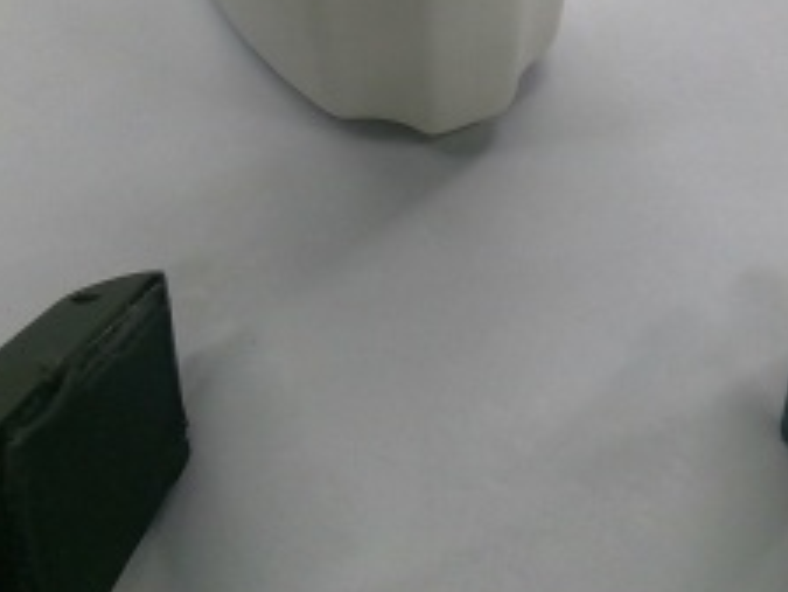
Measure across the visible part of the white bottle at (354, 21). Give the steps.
Physical size ≈ 5.3 cm
Edges: (232, 21), (558, 21)
Apparent size = 558 − 232 = 326 px
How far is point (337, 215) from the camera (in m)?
0.12
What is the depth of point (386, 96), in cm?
11.4
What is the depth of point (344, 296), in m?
0.11
